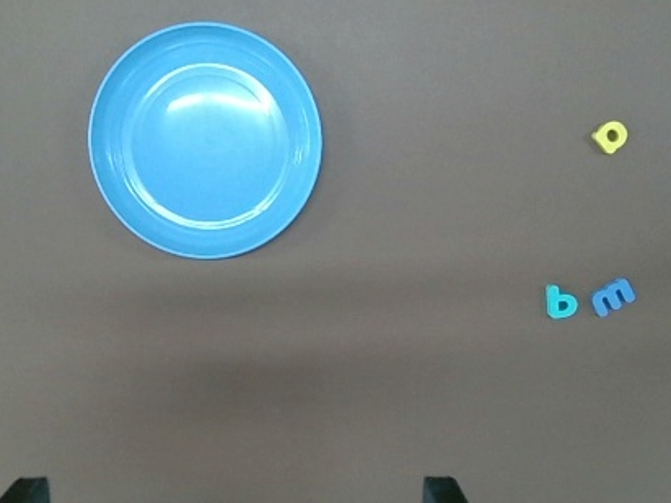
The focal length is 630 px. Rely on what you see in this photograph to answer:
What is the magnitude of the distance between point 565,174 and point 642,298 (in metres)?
0.139

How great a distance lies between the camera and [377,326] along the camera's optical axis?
1.935ft

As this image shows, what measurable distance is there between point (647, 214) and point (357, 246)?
0.265 metres

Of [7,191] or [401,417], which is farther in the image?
[401,417]

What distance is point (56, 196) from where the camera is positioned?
21.41 inches

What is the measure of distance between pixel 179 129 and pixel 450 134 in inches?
9.34

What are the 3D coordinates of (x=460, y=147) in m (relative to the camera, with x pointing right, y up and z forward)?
(0.109, 0.092, 0.571)

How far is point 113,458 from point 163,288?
0.175m

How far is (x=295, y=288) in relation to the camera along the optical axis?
577mm

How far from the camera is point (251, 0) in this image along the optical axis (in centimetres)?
53.4

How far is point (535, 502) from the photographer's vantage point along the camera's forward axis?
63.3cm

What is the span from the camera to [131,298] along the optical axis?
0.565 meters

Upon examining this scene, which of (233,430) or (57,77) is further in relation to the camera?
(233,430)

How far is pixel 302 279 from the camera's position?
0.576 meters

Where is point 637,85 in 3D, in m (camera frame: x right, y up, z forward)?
(0.264, 0.146, 0.576)

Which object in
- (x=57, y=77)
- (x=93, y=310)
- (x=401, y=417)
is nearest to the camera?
(x=57, y=77)

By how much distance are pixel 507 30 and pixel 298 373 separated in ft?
1.171

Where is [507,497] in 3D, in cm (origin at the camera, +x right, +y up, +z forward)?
(16.6, -24.0, 62.9)

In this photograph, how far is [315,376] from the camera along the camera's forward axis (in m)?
0.592

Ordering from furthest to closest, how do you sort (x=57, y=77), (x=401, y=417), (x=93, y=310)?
(x=401, y=417) > (x=93, y=310) > (x=57, y=77)

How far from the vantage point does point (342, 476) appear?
0.610 m

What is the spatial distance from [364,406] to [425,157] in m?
0.238

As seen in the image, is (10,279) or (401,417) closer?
(10,279)
